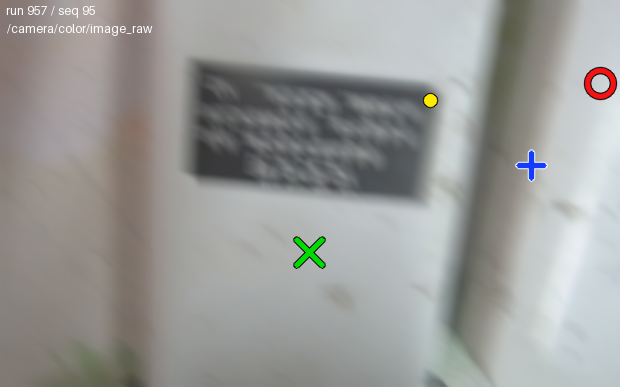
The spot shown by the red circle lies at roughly 6.8 centimeters from the camera.
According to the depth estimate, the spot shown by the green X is 7.4 centimeters from the camera.
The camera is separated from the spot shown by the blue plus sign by 7.2 centimeters.
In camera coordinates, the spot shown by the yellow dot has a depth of 6.8 centimeters.
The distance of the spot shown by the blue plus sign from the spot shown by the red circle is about 1.5 centimeters.
